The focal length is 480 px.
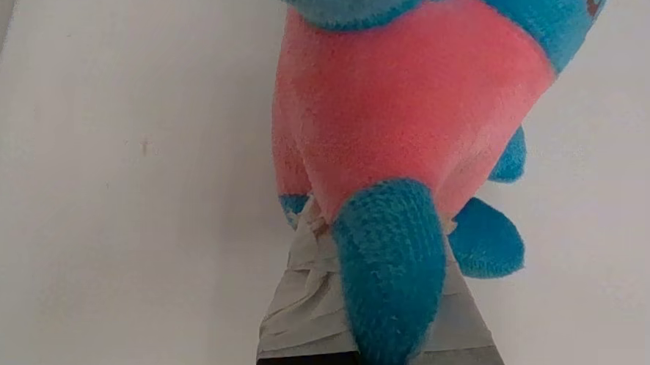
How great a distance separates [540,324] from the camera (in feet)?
0.638

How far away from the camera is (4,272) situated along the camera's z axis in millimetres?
174

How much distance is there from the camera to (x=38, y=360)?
16.6cm

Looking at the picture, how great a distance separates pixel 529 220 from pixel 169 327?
157 millimetres

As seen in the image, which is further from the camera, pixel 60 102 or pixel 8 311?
pixel 60 102

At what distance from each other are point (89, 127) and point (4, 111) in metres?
0.035

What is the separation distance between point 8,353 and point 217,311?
0.076 metres

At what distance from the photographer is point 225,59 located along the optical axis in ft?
0.716

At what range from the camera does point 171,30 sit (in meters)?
0.220

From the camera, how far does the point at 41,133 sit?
7.64 inches

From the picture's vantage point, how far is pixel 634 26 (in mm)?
258

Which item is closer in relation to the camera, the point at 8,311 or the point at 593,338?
the point at 8,311

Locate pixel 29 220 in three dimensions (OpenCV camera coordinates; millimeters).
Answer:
(-114, 15, 181)

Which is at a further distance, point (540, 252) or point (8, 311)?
point (540, 252)

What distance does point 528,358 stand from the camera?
18.9cm

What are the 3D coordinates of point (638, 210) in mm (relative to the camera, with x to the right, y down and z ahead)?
(144, 13, 219)

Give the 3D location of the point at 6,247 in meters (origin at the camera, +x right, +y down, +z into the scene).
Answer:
(-0.121, 0.025, 0.177)

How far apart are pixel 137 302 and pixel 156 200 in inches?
1.61

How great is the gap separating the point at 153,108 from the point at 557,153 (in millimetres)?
183

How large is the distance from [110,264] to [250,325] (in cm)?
5.9

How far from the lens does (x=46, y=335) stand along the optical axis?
0.169 meters
